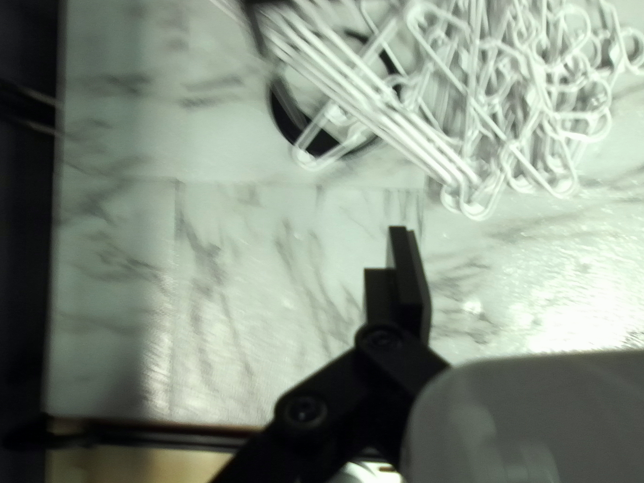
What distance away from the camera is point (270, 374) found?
0.626m

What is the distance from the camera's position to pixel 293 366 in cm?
62.4

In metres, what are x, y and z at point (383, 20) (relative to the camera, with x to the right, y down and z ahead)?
(0.078, -0.278, 0.622)

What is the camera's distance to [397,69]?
2.023ft

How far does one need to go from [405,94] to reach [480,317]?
29.5 centimetres

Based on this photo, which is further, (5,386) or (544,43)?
(5,386)

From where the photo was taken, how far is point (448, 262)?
2.001 ft

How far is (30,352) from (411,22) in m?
0.705

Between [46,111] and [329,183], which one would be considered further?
[46,111]

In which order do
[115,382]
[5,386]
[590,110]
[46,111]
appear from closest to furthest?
[590,110] → [115,382] → [5,386] → [46,111]

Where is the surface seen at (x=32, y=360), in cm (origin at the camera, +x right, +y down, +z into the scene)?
(-42.8, 17.6, 74.6)

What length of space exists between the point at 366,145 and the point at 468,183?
0.137 m

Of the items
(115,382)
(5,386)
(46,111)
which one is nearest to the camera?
(115,382)

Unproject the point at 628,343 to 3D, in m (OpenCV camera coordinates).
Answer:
(0.379, 0.126, 0.586)

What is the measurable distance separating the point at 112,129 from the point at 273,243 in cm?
25.1

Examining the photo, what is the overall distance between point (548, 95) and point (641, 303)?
281mm

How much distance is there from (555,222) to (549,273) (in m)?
0.065

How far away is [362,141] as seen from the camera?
619 millimetres

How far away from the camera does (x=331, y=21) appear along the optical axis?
62.8 cm

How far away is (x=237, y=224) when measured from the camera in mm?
631

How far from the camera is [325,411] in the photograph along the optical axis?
0.314 feet

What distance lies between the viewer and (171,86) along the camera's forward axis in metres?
0.641

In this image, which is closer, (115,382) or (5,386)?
(115,382)
